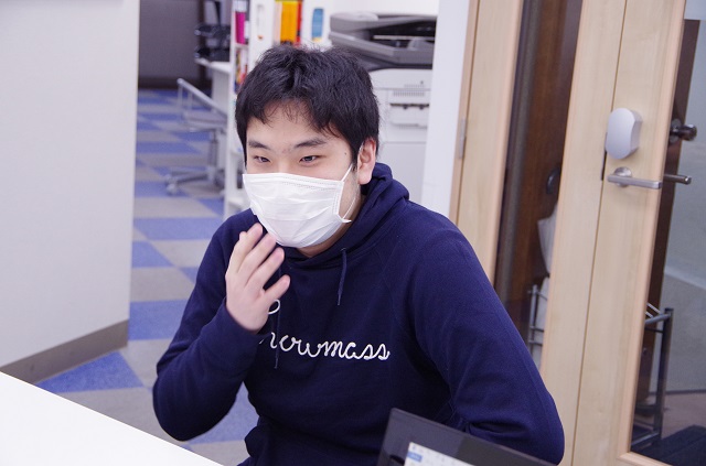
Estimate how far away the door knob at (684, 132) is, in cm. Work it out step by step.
Endpoints: (669, 131), (697, 131)
True size ~ 8.7 cm
Apparent size = 697 - 669 = 28 px
Focal length ~ 1410 px
Depth = focal length * true size / apparent size = 1410 * 8.7 / 28 = 438.1 cm
